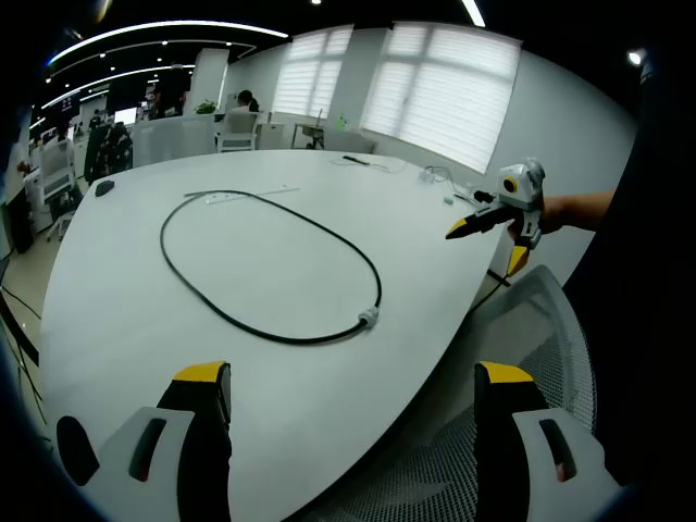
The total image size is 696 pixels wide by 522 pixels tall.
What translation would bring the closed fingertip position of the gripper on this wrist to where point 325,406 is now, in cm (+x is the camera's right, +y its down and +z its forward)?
(-3.1, 9.0, 9.1)

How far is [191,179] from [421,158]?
8.043 ft

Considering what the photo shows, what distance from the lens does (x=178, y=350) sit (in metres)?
0.198

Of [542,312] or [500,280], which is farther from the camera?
[500,280]

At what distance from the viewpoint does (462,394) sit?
24.1cm

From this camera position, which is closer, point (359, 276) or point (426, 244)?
point (359, 276)

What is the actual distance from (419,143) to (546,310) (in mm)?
2667

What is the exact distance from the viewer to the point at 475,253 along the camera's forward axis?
63.8cm

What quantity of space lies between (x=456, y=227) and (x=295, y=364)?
31.8 centimetres

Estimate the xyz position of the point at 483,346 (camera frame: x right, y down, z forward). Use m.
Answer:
(0.215, 0.135, 0.315)

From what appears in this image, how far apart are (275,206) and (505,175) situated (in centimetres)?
51.2

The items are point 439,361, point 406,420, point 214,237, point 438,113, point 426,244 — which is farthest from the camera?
point 438,113

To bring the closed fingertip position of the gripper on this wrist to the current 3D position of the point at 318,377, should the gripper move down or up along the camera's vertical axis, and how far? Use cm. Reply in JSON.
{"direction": "down", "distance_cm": 6.9}

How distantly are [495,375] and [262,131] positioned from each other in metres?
3.741

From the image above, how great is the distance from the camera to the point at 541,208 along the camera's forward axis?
0.281 m

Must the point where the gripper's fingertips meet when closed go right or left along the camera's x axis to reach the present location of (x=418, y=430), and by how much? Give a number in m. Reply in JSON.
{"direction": "right", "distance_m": 0.072}

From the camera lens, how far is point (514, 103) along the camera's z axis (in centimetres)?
144.6

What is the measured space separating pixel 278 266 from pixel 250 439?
0.886ft

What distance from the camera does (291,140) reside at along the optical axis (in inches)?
130.41

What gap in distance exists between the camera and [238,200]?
53.3 cm

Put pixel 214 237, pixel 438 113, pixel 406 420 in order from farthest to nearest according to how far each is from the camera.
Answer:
1. pixel 438 113
2. pixel 214 237
3. pixel 406 420

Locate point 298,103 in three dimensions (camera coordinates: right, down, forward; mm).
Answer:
(-966, -2913, 3379)

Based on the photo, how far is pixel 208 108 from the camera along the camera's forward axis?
250.0cm

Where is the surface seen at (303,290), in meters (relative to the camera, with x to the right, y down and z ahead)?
(-0.072, 0.041, 0.340)

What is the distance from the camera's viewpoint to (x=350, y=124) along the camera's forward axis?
288.5cm

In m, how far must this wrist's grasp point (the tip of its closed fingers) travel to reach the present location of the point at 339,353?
0.161
